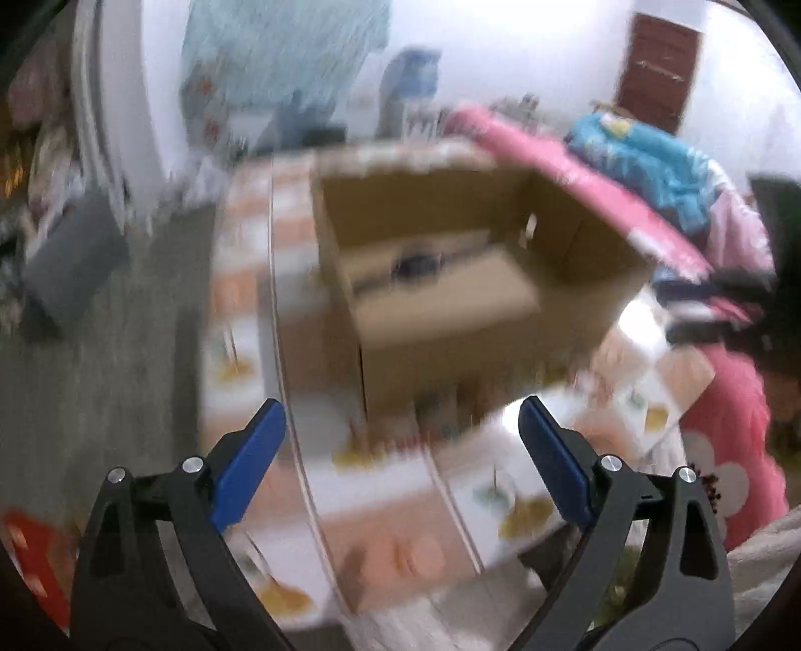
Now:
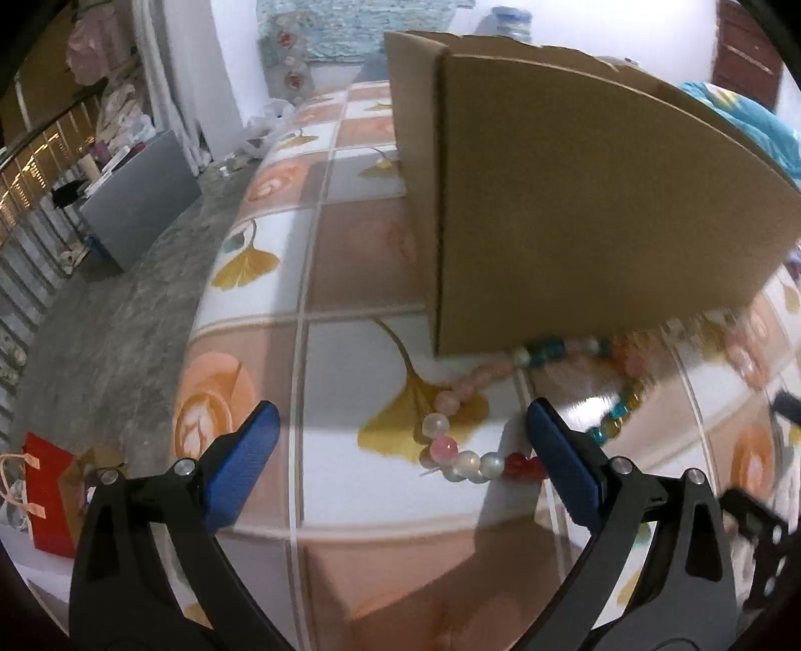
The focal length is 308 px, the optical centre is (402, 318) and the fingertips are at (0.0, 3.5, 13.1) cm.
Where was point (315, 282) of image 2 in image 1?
[286, 380]
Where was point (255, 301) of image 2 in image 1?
[250, 395]
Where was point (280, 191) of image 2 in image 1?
[239, 300]
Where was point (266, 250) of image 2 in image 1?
[246, 356]
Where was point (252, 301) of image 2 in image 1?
[248, 395]
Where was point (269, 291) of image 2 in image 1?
[259, 390]
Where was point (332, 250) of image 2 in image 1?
[293, 355]
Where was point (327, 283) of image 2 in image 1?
[294, 380]
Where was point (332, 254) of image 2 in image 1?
[294, 358]
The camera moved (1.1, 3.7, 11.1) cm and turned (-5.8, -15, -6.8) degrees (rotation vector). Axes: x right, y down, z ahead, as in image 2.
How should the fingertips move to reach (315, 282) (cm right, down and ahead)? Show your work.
Same point in image 1: (286, 380)
Lens distortion: too large to triangulate
Depth ~ 15.8 cm
Right of the camera ~ -4.7 cm
Down from the camera ~ -1.9 cm
From the fingertips = (right, down, depth) - fingertips = (-4.7, -1.9, 15.8) - (0.0, 3.5, 13.1) = (-4.7, -5.4, 2.7) cm
Would the fingertips close on that exact spot? no
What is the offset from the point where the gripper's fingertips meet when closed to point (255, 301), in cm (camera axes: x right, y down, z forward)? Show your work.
Same point in image 1: (250, 395)
Lens distortion: too large to triangulate
Depth ~ 15.3 cm
Right of the camera ~ -8.0 cm
Down from the camera ~ -0.9 cm
From the fingertips = (right, down, depth) - fingertips = (-8.0, -0.9, 15.3) - (0.0, 3.5, 13.1) = (-8.0, -4.4, 2.2) cm
Would the fingertips close on that exact spot? no
